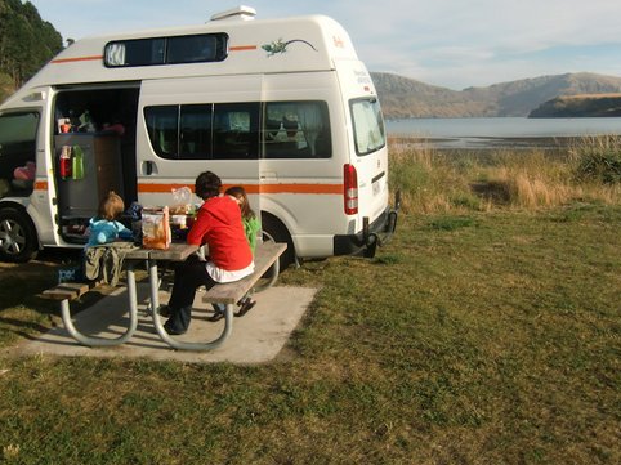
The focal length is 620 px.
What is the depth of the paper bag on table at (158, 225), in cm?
510.9
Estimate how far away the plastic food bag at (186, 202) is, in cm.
629.7
